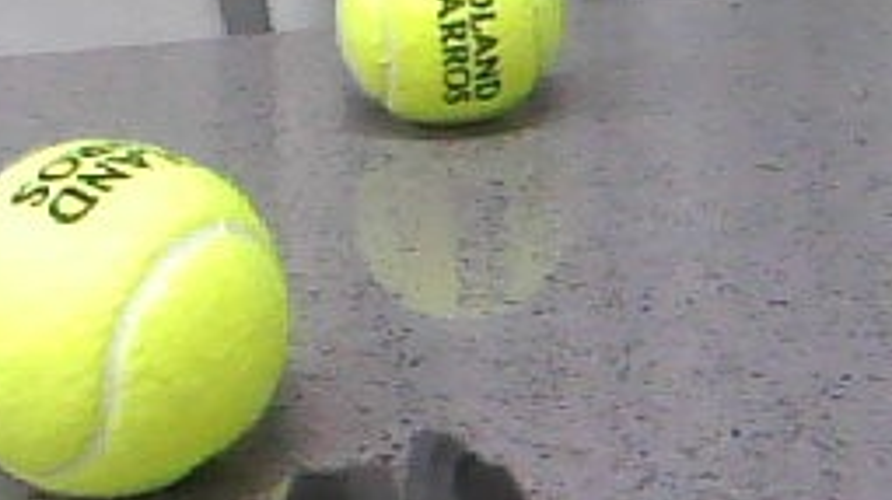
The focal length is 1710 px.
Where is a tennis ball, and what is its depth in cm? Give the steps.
Position in the image: (106, 302)
Opposite edges: (106, 141), (106, 494)
Apparent size = 494 − 141 = 353 px
True size ≈ 6.6 cm
Distance from the camera = focal length × true size ÷ apparent size = 1710 × 6.6 ÷ 353 = 32.0 cm
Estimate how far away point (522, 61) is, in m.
0.509
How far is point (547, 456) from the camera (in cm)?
33.6
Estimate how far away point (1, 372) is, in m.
0.305
